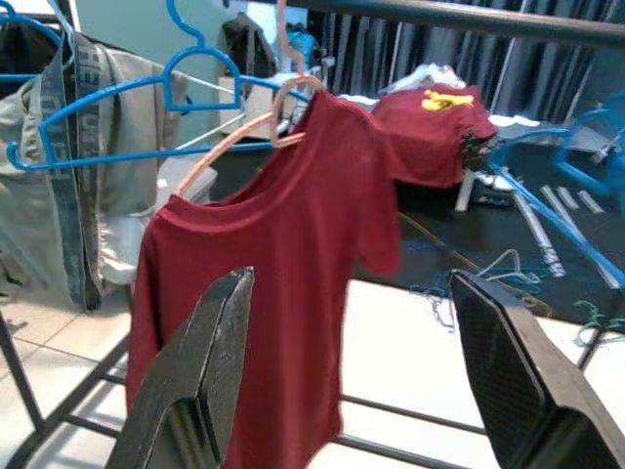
Seen from the camera, pixel (20, 120) lies at a depth of 0.358 m.
Along the viewing axis, pixel (20, 219) lies beyond pixel (156, 387) by 0.344 m.
From the camera's viewpoint, the farther of pixel (506, 343) and pixel (145, 277) is pixel (145, 277).
The distance of pixel (145, 277) from pixel (156, 387) is about 0.309 m.
